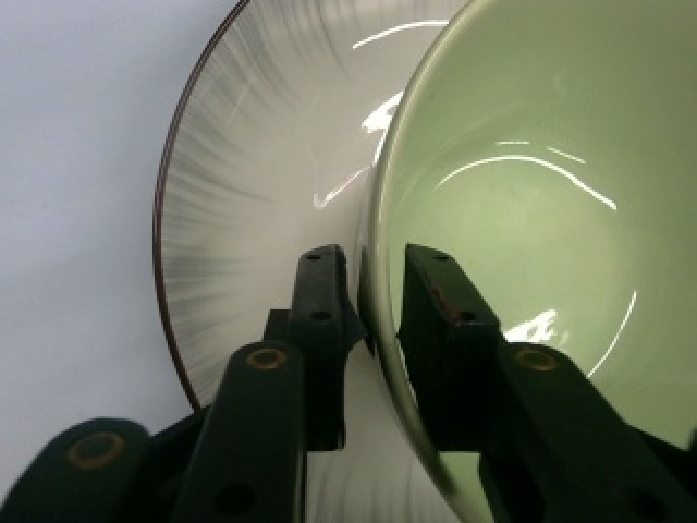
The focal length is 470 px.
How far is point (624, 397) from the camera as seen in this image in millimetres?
136

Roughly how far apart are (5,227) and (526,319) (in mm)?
145

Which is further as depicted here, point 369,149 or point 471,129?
point 369,149

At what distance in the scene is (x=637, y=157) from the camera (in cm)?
12.9

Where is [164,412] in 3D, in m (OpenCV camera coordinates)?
(-0.052, 0.042, 0.129)

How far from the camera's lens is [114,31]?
0.437 ft

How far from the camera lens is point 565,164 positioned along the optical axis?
135 millimetres

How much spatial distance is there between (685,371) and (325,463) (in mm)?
98

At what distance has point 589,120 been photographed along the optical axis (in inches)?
4.86

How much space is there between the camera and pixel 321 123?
13.8 centimetres

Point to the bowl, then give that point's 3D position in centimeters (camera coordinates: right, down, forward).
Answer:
(587, 229), at (6.9, -0.9, 14.0)

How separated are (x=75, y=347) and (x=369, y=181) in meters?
0.10

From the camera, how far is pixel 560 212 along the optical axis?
138mm

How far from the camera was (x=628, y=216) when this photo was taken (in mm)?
139

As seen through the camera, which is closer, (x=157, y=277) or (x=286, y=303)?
(x=157, y=277)

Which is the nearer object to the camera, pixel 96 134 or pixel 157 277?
pixel 157 277

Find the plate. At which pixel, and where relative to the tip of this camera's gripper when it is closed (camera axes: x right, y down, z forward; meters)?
[247, 219], offset (-0.032, -0.019, 0.014)

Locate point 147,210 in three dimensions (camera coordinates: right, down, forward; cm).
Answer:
(-5.8, -1.5, 13.2)
